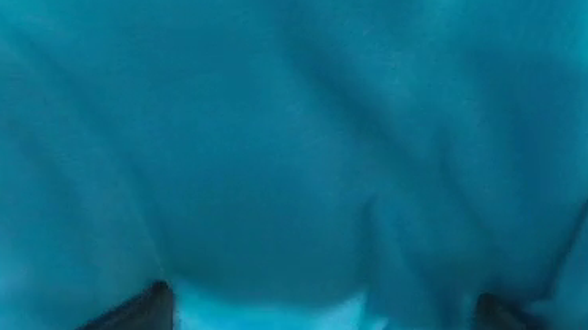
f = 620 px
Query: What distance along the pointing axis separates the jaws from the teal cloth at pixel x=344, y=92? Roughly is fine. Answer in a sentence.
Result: For the fingertips to be even with the teal cloth at pixel x=344, y=92, the arm must advance 2 centimetres.
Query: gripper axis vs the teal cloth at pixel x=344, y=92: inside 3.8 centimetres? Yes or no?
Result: no
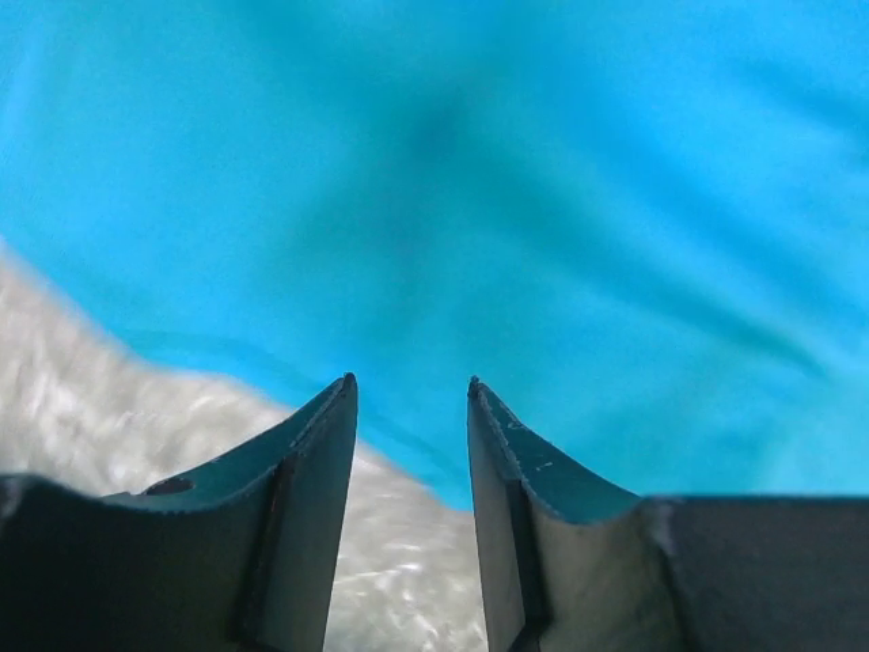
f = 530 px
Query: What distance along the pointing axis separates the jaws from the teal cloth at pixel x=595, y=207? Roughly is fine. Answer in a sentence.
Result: For the fingertips to be even with the teal cloth at pixel x=595, y=207, the arm must advance 9 centimetres.
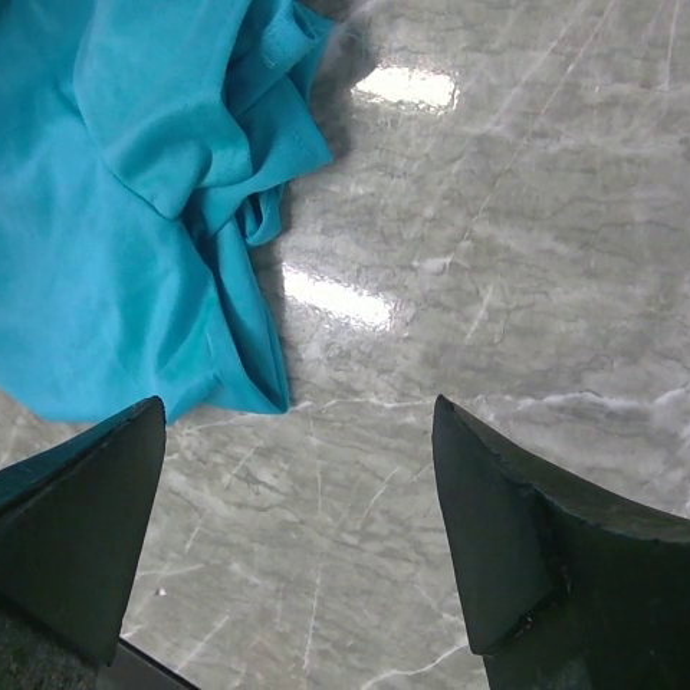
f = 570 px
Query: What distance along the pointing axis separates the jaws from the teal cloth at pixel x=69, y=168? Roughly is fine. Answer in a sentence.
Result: For the fingertips to be even with the teal cloth at pixel x=69, y=168, the arm must advance 16 centimetres.
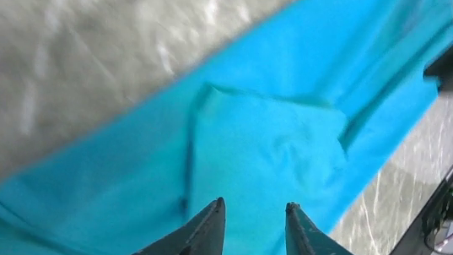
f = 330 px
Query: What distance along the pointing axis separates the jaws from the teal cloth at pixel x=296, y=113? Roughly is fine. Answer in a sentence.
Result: For the fingertips to be even with the teal cloth at pixel x=296, y=113, the arm must advance 13 centimetres.
